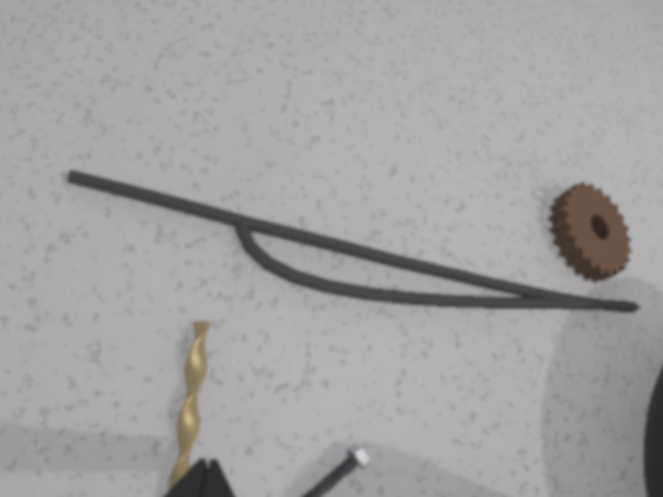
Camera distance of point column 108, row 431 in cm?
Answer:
17.2
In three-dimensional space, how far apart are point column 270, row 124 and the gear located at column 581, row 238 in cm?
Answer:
16.9
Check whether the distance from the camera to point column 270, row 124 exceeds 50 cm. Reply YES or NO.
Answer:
NO
